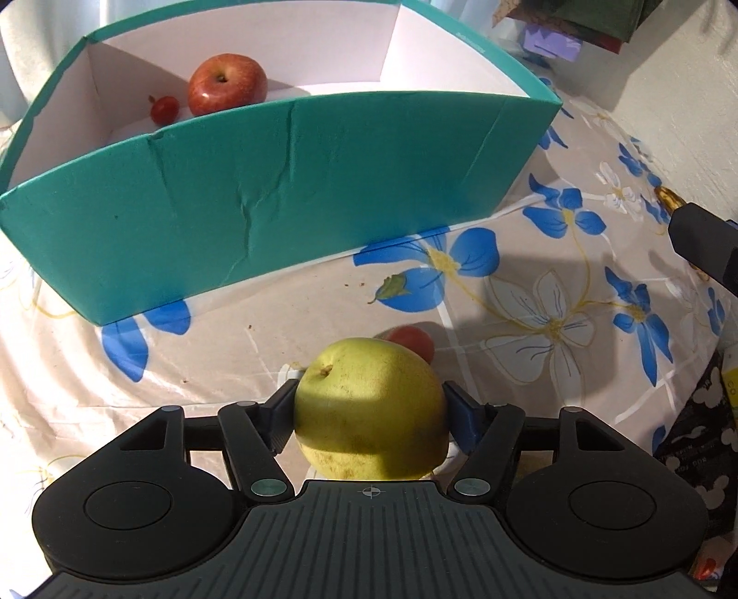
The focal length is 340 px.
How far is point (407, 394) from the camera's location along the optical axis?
0.113 m

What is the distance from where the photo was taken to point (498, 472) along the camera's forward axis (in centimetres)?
6.4

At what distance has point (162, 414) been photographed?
0.270 ft

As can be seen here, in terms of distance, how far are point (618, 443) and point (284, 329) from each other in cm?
15.8

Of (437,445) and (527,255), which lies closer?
(437,445)

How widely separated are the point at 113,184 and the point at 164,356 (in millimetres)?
98

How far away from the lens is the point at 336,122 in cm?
11.5

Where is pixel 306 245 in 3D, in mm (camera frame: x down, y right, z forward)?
(-31, -34, 182)

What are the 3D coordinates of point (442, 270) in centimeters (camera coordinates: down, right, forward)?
(-2.1, 4.6, 21.5)

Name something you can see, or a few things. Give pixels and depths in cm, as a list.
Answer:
- pear (369, 408): 11.0 cm
- box (277, 184): 13.2 cm

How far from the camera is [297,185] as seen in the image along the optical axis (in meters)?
0.137

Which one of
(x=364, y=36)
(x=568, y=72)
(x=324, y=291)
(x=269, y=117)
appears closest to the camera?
(x=269, y=117)

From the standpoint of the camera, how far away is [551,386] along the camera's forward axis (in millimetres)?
192

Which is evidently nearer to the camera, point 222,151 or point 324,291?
point 222,151

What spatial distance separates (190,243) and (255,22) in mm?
218

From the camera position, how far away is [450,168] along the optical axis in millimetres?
171

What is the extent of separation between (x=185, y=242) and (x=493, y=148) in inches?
6.47

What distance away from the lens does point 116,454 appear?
0.197 feet
